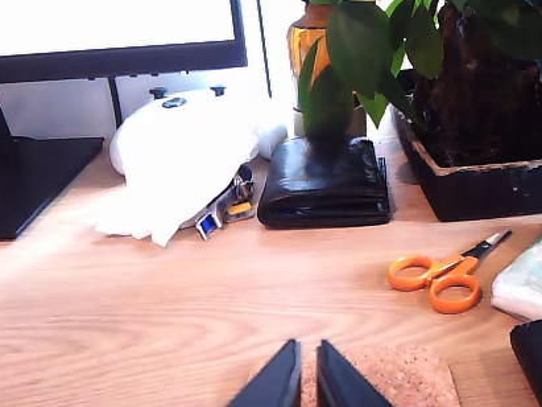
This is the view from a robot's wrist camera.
[request] What distance is the spot at pixel (462, 353) from the camera at in mm? Roughly is fine.
[reply] About 290 mm
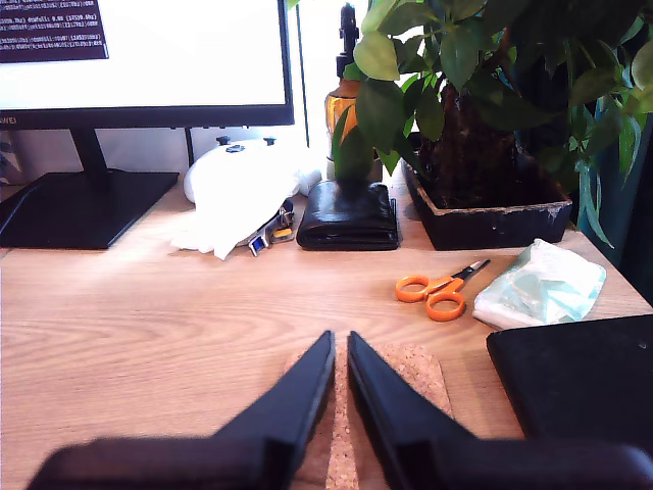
[request] What distance is the spot at pixel (570, 78) from the camera at in mm? Roughly is fine.
[reply] About 379 mm
